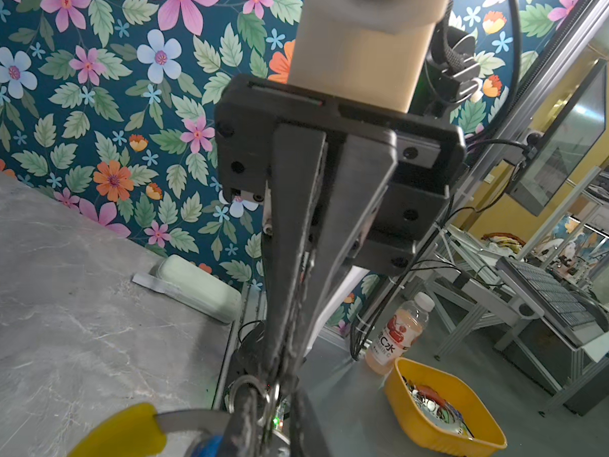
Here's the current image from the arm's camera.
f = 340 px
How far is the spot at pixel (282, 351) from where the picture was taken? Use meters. Close to 0.120 meters.
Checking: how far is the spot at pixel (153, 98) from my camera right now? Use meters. Roughly 0.655 meters from the viewpoint.
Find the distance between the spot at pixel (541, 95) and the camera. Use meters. Close to 0.647 meters.
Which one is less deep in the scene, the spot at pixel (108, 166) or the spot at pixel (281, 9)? That's the spot at pixel (281, 9).
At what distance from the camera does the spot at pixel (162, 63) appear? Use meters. The depth is 0.631 meters.
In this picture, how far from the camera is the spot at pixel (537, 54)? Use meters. 0.644 meters, roughly.
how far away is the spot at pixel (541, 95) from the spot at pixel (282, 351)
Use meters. Best guess: 0.733 meters.
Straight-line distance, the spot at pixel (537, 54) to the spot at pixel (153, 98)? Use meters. I get 0.726 meters.
